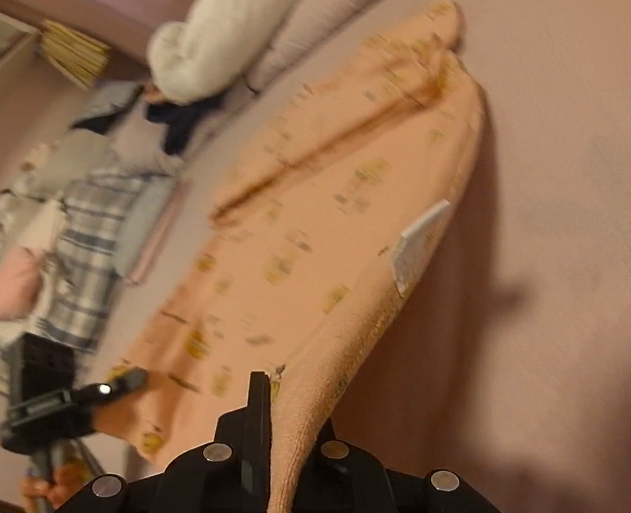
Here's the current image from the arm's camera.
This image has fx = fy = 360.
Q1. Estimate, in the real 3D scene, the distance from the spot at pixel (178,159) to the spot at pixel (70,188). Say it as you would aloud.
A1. forty-two centimetres

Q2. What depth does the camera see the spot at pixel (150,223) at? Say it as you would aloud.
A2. sixty-seven centimetres

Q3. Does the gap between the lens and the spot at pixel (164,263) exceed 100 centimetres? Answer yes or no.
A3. no

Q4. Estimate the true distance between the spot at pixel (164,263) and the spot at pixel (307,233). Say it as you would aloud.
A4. forty-five centimetres

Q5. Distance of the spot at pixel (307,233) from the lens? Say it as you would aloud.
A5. twenty-three centimetres

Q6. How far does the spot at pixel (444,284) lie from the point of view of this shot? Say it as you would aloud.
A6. fifteen centimetres

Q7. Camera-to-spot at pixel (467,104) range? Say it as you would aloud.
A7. eighteen centimetres

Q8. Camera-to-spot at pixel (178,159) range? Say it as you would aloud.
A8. eighty-nine centimetres

